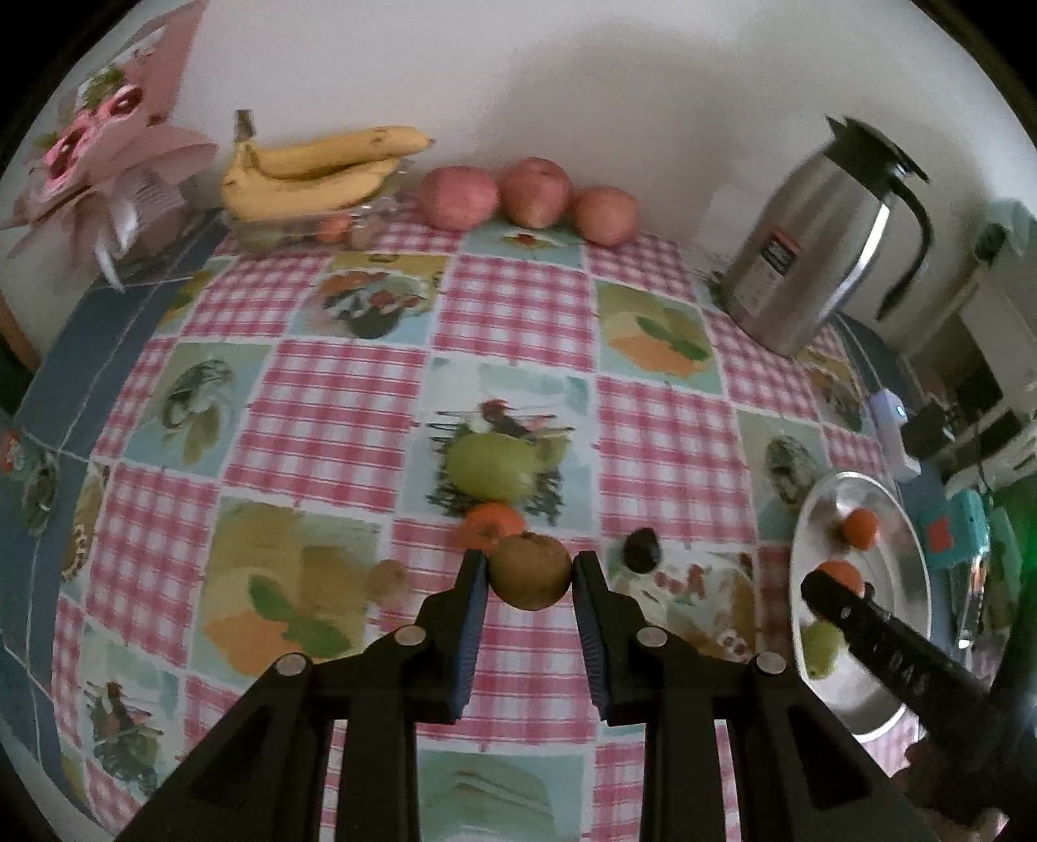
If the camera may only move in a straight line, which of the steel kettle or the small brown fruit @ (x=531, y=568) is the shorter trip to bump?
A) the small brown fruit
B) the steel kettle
A) the small brown fruit
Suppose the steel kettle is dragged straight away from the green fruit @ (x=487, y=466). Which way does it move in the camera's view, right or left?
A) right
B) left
A) right
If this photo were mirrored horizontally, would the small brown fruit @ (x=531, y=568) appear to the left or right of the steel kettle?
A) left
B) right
B) right
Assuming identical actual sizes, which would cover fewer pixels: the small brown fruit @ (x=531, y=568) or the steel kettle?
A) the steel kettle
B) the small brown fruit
A) the steel kettle
